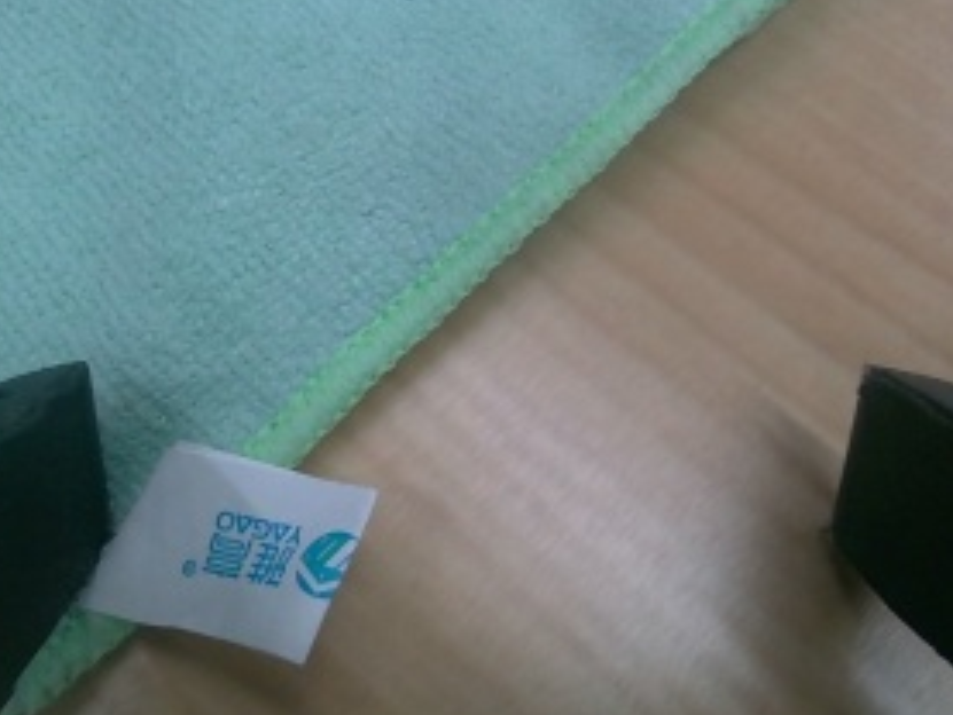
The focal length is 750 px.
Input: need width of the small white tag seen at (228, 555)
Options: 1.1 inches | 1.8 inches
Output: 1.1 inches
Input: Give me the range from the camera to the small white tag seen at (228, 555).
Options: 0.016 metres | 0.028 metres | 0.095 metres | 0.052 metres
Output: 0.095 metres
